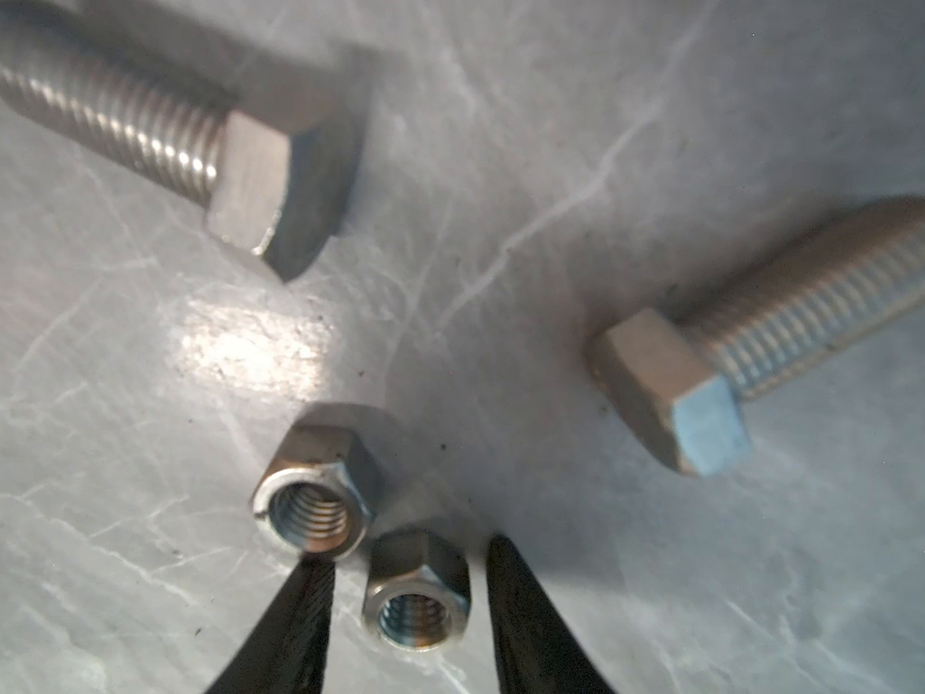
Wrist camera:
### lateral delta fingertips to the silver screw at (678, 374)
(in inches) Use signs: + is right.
1.5

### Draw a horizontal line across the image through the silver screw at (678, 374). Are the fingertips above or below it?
below

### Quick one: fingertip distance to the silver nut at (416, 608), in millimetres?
11

